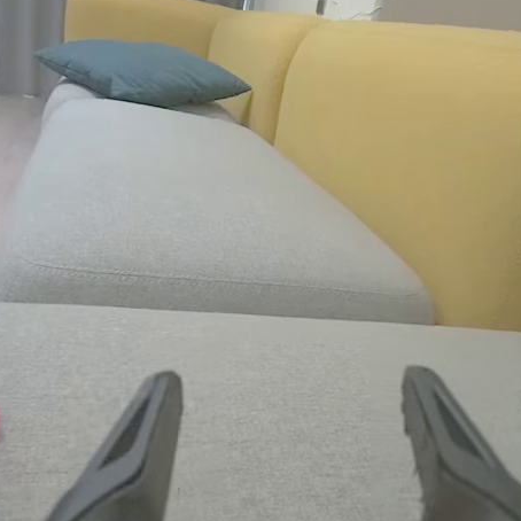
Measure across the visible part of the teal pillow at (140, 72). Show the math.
Real span ≈ 64.6 cm
Endpoints: (37, 54), (250, 91)
Span in the image = √((250 − 37)² + (91 − 54)²) = 216 px
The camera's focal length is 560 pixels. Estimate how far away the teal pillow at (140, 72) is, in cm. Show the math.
Distance = focal length × real span ÷ span in the image = 560 × 64.6 ÷ 216 = 167.5 cm
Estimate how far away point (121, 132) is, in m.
1.065
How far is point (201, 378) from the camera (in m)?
0.367
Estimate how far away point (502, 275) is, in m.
0.719
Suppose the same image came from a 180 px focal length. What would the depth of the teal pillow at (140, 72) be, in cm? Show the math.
Distance = focal length × real span ÷ span in the image = 180 × 64.6 ÷ 216 = 53.8 cm
